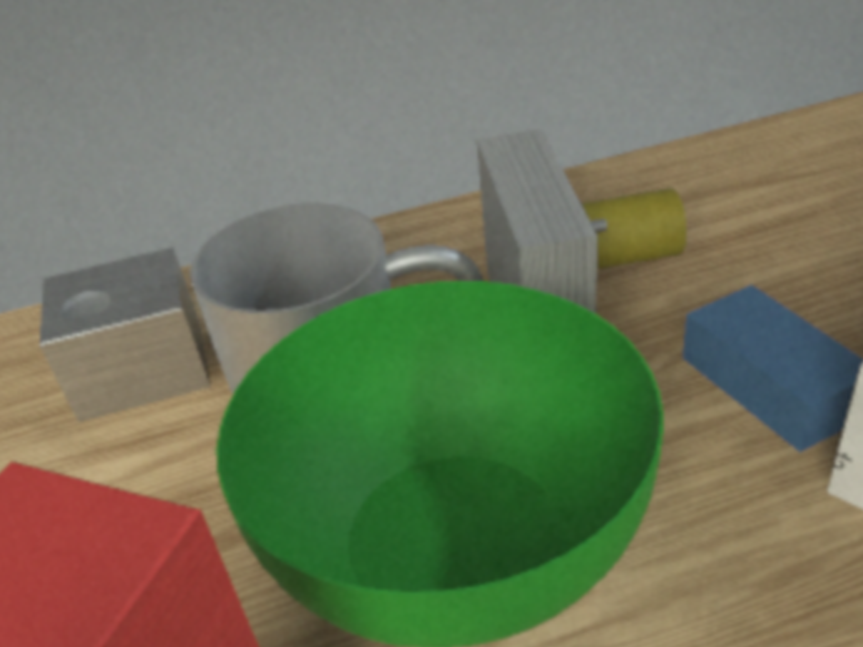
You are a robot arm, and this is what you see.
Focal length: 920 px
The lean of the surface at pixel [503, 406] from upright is 42°.
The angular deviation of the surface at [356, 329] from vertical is 5°.
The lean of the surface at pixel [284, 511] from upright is 36°.
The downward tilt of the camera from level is 37°.
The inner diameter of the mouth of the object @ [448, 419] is 5.5 in.
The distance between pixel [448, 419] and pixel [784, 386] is 5.0 in.
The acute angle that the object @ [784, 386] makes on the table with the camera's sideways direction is 62°.
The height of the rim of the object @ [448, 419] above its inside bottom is 2.4 in.
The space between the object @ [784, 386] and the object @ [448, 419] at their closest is 2.6 in.
